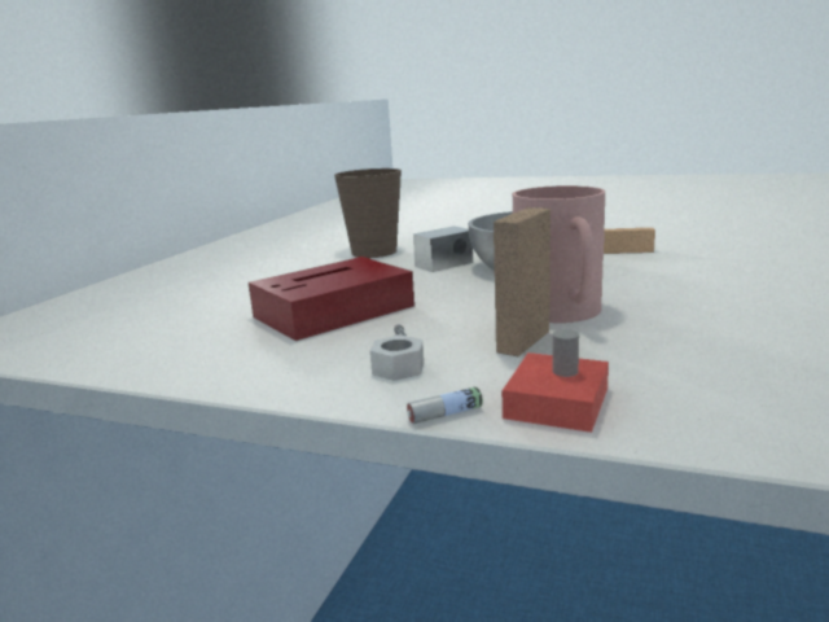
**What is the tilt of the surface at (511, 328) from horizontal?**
90 degrees

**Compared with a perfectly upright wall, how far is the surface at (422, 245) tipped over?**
0 degrees

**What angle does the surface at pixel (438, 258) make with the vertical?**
0 degrees

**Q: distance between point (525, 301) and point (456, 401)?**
12.4 cm

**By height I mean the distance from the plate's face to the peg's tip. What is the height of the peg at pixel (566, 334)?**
2.7 cm

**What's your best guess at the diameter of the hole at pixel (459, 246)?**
2.1 cm

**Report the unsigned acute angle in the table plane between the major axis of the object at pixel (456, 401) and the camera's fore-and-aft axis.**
69 degrees

